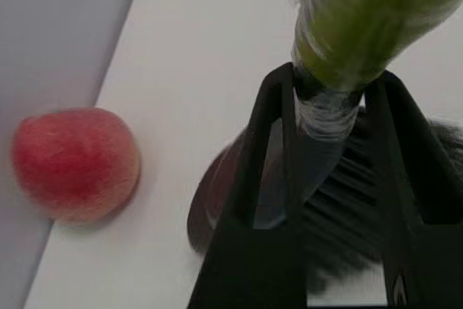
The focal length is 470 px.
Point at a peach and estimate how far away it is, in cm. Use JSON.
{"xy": [74, 163], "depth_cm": 27.0}
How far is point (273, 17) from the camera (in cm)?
33.9
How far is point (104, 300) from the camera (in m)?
0.320
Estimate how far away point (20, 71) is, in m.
0.300
